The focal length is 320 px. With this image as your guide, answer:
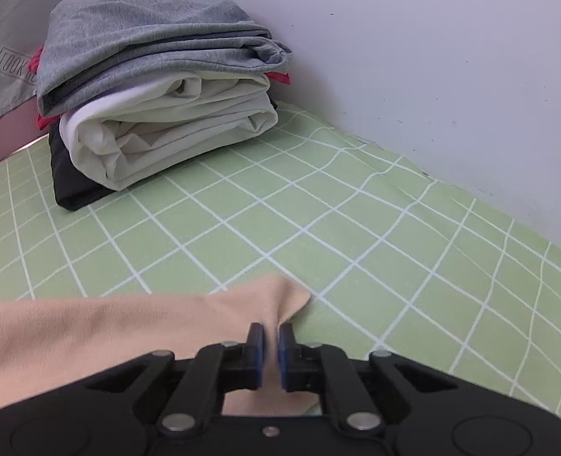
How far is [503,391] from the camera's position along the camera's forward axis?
135 millimetres

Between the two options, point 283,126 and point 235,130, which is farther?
point 283,126

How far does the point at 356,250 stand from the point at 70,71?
25.3 cm

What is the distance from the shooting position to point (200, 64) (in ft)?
0.725

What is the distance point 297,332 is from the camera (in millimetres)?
165

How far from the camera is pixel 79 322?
13.9 centimetres

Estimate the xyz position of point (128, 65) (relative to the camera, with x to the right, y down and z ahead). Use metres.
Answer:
(-0.116, -0.128, 0.201)

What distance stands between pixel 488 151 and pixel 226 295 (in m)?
0.264

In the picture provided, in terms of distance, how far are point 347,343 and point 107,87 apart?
0.799 ft

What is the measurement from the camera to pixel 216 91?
261mm

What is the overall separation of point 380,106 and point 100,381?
1.102 feet

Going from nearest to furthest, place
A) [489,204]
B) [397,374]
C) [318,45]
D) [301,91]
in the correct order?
[397,374]
[489,204]
[318,45]
[301,91]

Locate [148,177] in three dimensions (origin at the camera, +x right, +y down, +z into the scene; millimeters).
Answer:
(-124, -49, 277)

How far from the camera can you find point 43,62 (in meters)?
0.188

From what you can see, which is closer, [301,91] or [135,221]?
[135,221]

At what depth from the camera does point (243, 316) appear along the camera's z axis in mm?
157

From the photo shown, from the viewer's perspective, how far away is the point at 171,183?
270 mm
